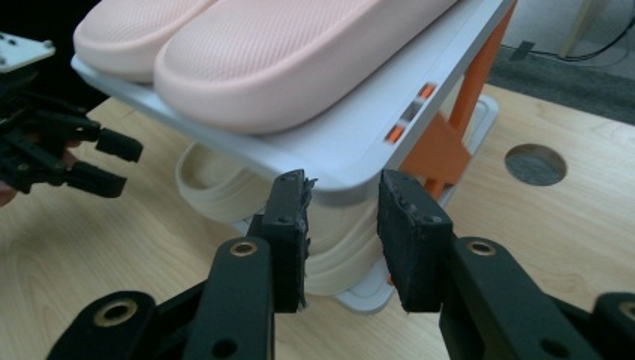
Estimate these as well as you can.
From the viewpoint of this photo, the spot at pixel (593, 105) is 1123 millimeters away.
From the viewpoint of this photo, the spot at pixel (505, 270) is 61 millimeters away.
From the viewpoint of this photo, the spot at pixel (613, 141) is 298 millimeters away.
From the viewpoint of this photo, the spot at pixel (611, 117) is 1083 millimeters away.
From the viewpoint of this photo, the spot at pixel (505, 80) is 1276 millimeters away.
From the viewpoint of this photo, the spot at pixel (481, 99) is 346 millimeters away.
